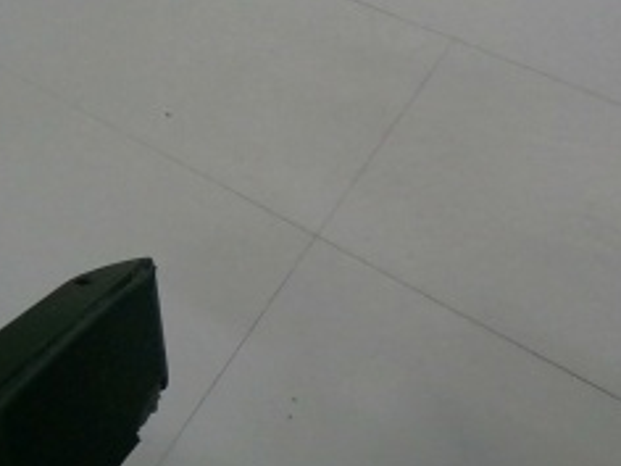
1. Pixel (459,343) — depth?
Roughly 16.4 centimeters from the viewpoint.
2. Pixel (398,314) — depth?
Roughly 17.1 centimeters from the viewpoint.
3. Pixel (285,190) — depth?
Roughly 19.8 centimeters from the viewpoint.
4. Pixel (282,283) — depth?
Roughly 18.3 centimeters from the viewpoint.
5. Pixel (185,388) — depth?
Roughly 17.5 centimeters from the viewpoint.
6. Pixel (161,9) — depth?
Roughly 24.6 centimeters from the viewpoint.
